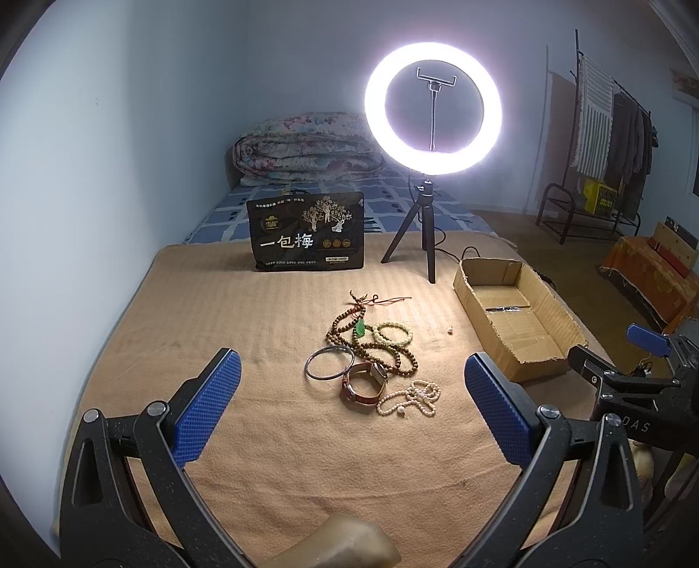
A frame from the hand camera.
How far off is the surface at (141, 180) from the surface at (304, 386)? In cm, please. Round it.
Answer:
~61 cm
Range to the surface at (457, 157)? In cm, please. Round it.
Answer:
~45 cm
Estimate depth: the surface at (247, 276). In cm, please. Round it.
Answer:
~54 cm
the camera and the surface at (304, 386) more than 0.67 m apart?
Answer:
no
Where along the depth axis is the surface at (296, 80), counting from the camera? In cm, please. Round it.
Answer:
~124 cm
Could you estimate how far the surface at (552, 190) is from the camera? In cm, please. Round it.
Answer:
~169 cm
